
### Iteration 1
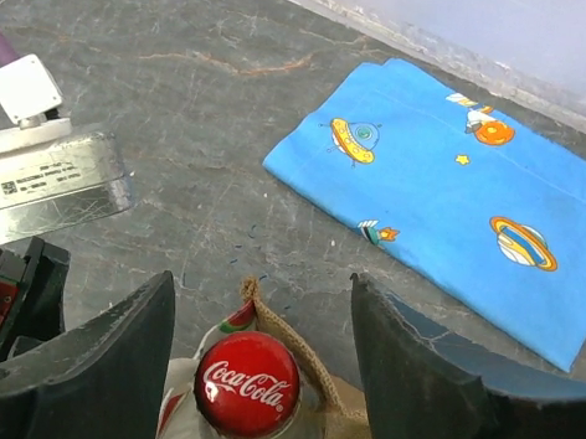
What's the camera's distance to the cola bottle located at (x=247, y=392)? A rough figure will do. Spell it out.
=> one hundred thirty millimetres
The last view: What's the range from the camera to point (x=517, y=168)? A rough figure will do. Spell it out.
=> four hundred thirty millimetres

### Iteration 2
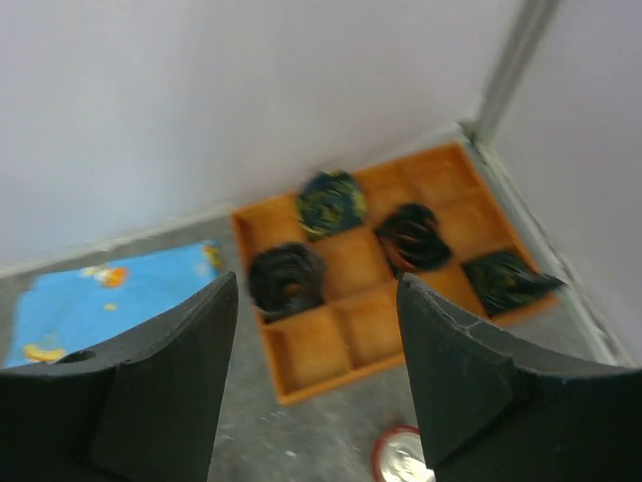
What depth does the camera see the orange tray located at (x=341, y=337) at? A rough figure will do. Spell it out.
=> four hundred ninety-six millimetres
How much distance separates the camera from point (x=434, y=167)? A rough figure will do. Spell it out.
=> six hundred two millimetres

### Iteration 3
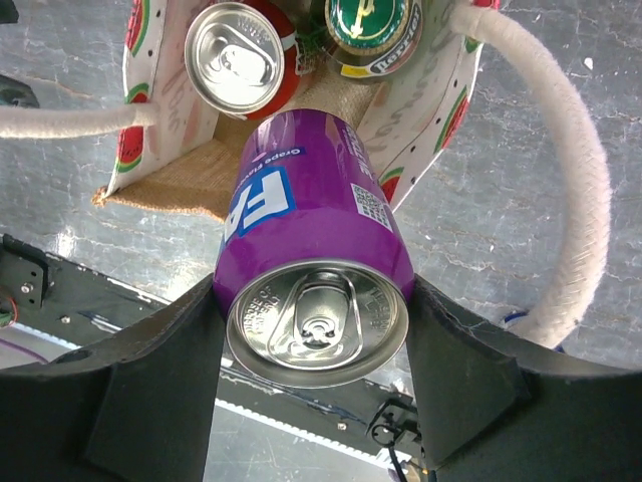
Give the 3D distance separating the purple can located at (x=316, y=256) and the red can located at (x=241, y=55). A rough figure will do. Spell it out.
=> one hundred forty-seven millimetres
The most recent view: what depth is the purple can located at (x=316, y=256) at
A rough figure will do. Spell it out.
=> one hundred three millimetres
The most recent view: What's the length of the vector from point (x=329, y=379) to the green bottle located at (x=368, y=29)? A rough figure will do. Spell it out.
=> one hundred eighteen millimetres
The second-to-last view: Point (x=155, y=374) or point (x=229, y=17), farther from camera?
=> point (x=229, y=17)
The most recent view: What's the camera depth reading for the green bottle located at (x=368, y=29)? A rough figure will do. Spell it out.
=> one hundred thirty-one millimetres
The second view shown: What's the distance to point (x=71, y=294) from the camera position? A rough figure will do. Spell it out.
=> five hundred forty millimetres
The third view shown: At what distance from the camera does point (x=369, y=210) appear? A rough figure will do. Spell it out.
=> one hundred twenty millimetres
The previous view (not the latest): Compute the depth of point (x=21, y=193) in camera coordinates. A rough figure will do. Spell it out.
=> four hundred seventy-three millimetres
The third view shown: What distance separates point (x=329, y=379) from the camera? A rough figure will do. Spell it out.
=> one hundred thirty-one millimetres
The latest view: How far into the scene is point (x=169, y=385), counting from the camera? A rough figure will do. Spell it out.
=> eighty-five millimetres
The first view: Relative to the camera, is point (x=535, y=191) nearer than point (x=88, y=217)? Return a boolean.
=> false
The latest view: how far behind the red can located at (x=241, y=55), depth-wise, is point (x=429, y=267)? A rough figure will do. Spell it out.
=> one hundred seventy-five millimetres
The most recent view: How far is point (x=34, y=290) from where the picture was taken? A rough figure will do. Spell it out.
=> four hundred thirty-one millimetres
